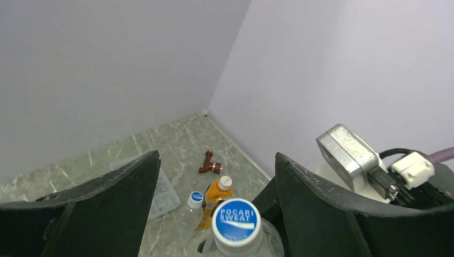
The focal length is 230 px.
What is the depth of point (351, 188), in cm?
18.3
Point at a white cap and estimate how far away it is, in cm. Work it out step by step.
Pixel: (196, 197)
Endpoints: (195, 191), (195, 208)
Apparent size = 208 - 191 = 17 px
Real size ~ 3.6 cm
Depth = focal length * real size / apparent size = 230 * 3.6 / 17 = 48.7 cm
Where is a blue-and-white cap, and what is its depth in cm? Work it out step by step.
Pixel: (237, 219)
Endpoints: (212, 227), (261, 227)
Apparent size = 261 - 212 = 49 px
Real size ~ 2.9 cm
Depth = focal length * real size / apparent size = 230 * 2.9 / 49 = 13.6 cm
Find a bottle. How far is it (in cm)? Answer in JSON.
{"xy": [244, 236], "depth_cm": 13.1}
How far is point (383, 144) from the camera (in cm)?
66.7
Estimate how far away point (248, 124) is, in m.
0.959
